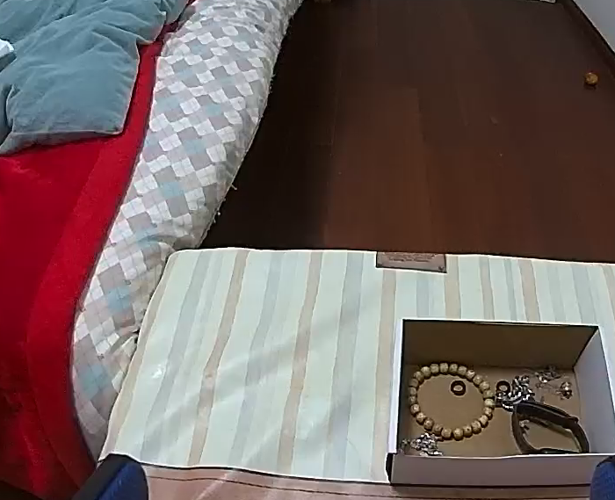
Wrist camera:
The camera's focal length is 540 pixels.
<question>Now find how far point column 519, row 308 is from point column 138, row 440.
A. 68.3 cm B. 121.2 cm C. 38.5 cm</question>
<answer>C. 38.5 cm</answer>
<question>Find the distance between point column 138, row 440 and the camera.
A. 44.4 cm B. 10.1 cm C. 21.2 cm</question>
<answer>A. 44.4 cm</answer>
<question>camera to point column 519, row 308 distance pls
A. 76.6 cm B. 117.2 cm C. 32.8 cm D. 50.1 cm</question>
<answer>D. 50.1 cm</answer>
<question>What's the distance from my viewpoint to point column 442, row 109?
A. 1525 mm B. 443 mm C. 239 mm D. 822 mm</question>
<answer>A. 1525 mm</answer>
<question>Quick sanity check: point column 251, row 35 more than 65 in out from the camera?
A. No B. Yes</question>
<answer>A. No</answer>
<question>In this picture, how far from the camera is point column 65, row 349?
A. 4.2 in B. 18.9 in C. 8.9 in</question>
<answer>B. 18.9 in</answer>
